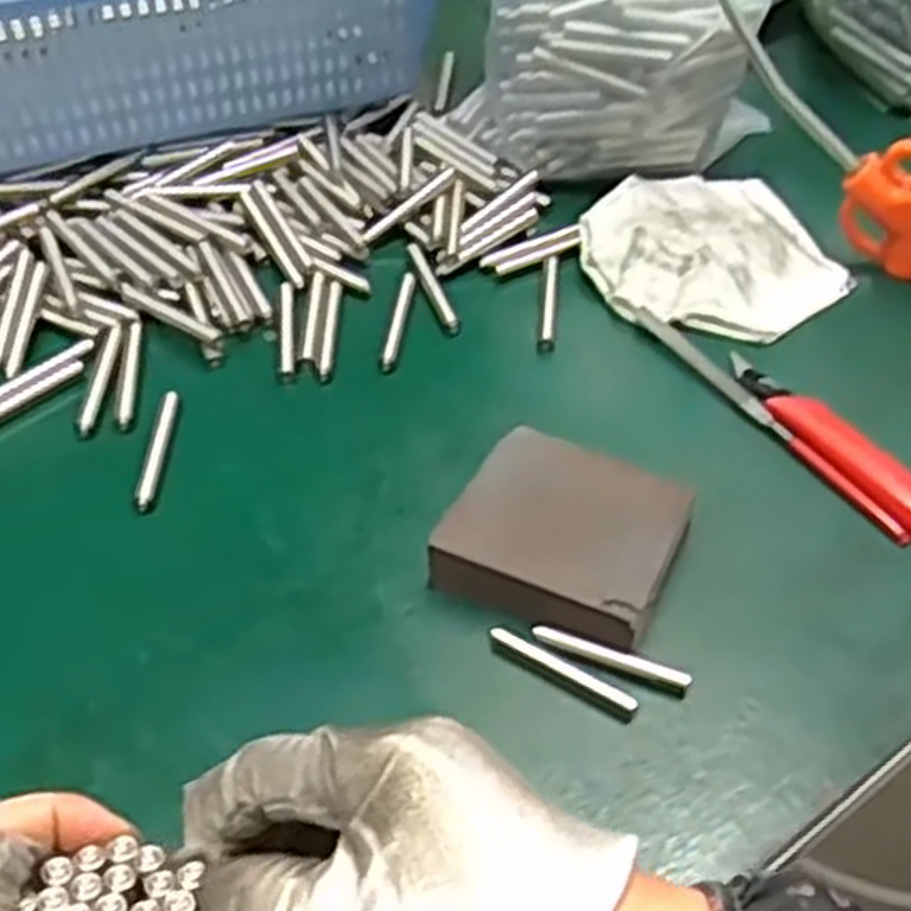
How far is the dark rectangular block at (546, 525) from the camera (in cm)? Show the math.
Edge pixels: (455, 498), (670, 573)
Real size ≈ 8.5 cm
Size in pixels = √((670 - 455)² + (573 - 498)²) = 228 px
Focal length ≈ 1150 px
Depth = focal length · real size / size in pixels = 1150 · 8.5 / 228 = 42.9 cm
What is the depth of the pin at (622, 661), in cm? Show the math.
Edge pixels: (531, 628), (690, 687)
Real size ≈ 6.0 cm
Size in pixels = √((690 - 531)² + (687 - 628)²) = 170 px
Depth = focal length · real size / size in pixels = 1150 · 6.0 / 170 = 40.6 cm
